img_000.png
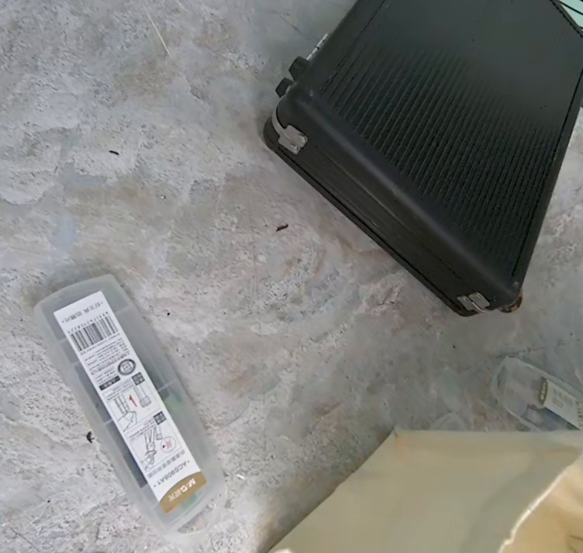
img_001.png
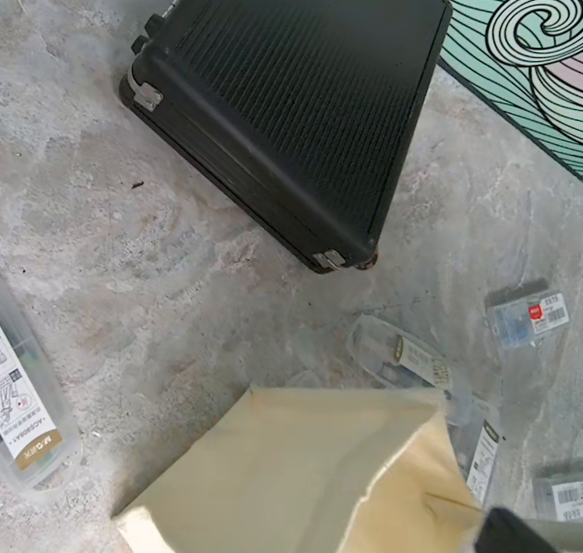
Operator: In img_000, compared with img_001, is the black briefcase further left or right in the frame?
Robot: right
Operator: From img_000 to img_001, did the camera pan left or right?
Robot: right
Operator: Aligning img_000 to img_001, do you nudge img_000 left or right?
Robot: left
